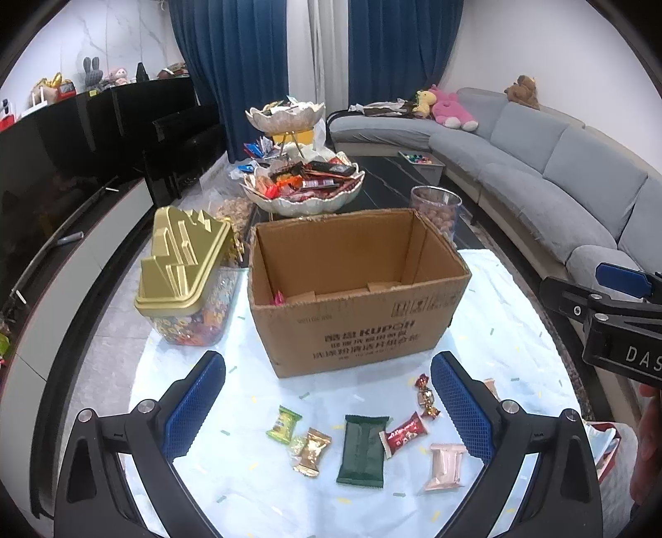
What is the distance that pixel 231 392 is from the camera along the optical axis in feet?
1.010

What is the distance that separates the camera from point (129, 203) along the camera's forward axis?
1.101 metres

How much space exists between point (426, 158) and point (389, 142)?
297 millimetres

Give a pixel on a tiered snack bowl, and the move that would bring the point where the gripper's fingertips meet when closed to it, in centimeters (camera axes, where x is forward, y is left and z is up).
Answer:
(304, 186), offset (37.2, 4.9, 23.2)

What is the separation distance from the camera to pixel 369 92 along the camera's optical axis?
202.6 centimetres

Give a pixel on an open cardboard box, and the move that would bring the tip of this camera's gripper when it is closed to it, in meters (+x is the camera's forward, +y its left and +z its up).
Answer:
(360, 327), offset (0.133, -0.034, -0.014)

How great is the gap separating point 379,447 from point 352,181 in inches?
19.64

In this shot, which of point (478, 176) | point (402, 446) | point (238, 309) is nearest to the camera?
point (402, 446)

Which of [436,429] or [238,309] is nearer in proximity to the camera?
[436,429]

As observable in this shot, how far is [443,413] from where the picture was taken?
0.276m

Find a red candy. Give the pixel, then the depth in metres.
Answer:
(402, 428), 0.253 metres

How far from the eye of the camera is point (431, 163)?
5.164ft

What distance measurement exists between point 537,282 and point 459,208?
3.154 feet

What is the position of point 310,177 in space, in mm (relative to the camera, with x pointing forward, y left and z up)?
(518, 38, 224)

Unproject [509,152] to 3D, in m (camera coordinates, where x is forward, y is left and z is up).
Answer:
(1.346, -1.344, 0.949)

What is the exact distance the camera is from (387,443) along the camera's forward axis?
24.6 centimetres

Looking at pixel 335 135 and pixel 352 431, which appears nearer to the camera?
pixel 352 431

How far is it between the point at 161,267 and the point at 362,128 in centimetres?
179.4

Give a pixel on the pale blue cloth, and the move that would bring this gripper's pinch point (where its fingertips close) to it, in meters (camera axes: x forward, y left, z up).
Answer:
[505,331], offset (0.224, -0.305, -0.052)

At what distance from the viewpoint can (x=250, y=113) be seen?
20.41 inches

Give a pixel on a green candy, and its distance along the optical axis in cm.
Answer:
(284, 419), 27.2 cm

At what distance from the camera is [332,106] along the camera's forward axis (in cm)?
212.9

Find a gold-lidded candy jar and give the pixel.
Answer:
(186, 269)
